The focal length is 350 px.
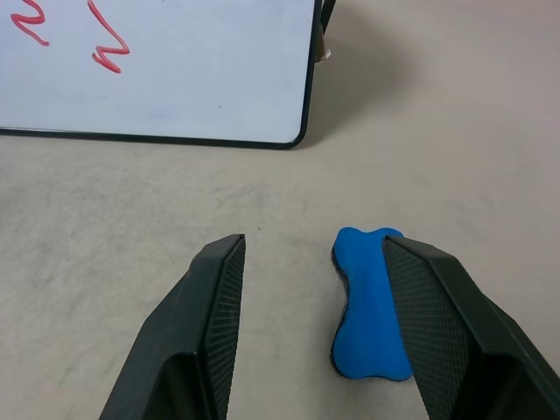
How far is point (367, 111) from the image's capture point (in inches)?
11.00

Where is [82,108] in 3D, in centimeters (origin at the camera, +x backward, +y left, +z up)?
(-21.7, 12.2, 6.4)

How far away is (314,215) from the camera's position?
20.8 centimetres

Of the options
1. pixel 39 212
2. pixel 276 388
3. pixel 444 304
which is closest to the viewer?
pixel 444 304

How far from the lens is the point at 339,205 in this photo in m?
0.21

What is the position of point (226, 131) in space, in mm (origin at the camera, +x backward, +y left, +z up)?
(-234, 33, 53)

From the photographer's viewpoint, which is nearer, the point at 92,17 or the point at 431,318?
the point at 431,318

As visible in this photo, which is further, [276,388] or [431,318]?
[276,388]

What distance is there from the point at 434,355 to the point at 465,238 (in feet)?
0.53

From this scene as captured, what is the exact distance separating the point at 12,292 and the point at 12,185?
0.07 m

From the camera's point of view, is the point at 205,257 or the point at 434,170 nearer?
the point at 205,257

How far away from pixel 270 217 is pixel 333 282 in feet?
0.17

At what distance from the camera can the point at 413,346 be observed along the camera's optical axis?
0.269ft

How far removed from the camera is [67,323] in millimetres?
151

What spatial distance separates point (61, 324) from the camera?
150mm

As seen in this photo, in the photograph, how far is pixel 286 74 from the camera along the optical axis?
21.9cm

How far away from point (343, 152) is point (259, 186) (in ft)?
0.23

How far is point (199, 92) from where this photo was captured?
21.9 centimetres

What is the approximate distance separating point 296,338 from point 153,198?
11.4cm

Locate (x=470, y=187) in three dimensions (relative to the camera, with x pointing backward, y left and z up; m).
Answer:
(-0.238, -0.135, 0.015)

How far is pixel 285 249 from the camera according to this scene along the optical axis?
189 millimetres

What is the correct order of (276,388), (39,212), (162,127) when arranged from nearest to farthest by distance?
(276,388) → (39,212) → (162,127)

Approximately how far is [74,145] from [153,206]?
0.245ft
